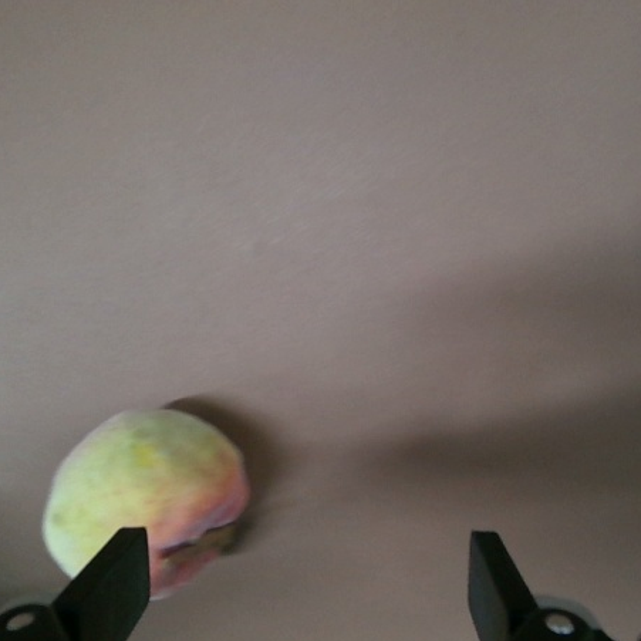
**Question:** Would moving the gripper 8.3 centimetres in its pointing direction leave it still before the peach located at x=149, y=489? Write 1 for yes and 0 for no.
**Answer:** 0

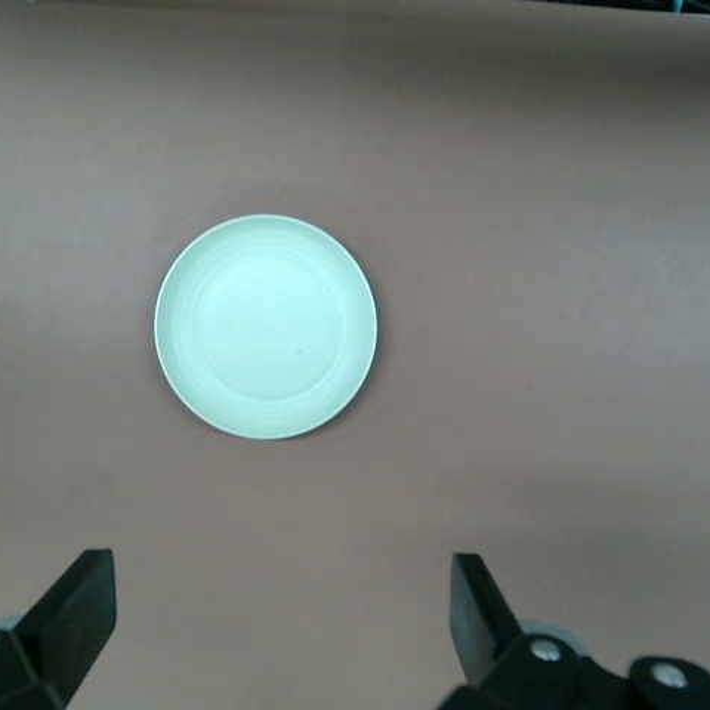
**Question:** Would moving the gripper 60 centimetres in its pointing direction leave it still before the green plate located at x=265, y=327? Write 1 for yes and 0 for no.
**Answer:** 0

